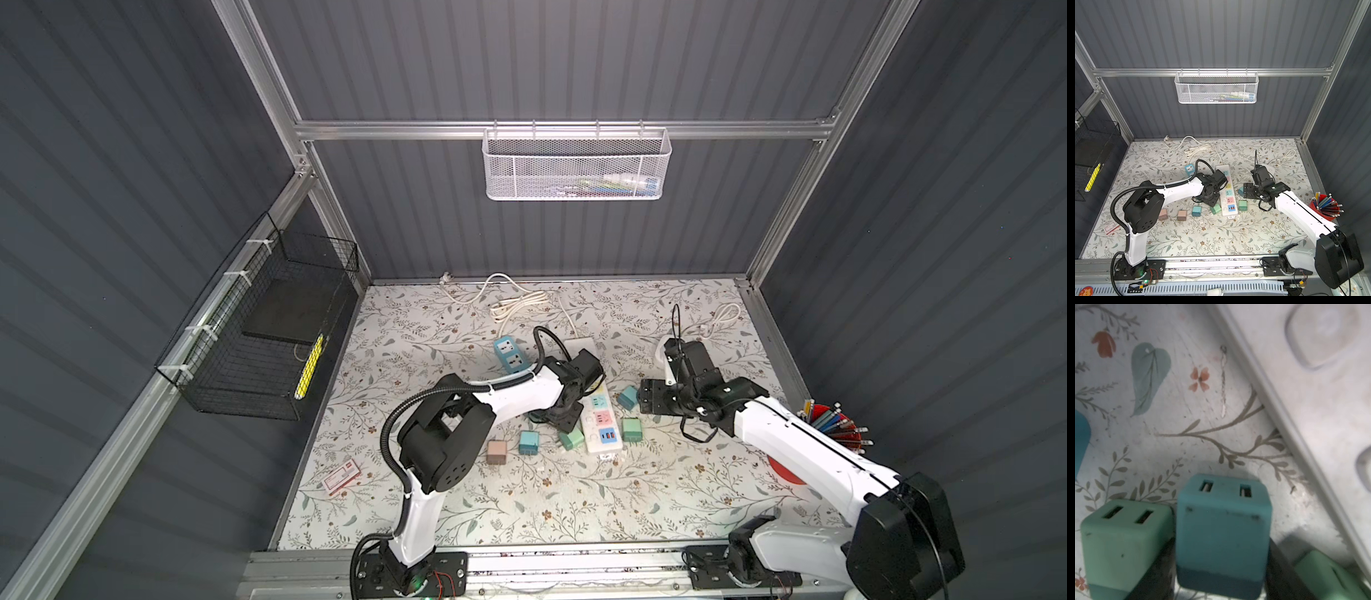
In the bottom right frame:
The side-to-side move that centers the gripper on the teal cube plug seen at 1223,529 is 2 millimetres right.
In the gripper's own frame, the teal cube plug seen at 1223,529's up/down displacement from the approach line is 30 millimetres up.
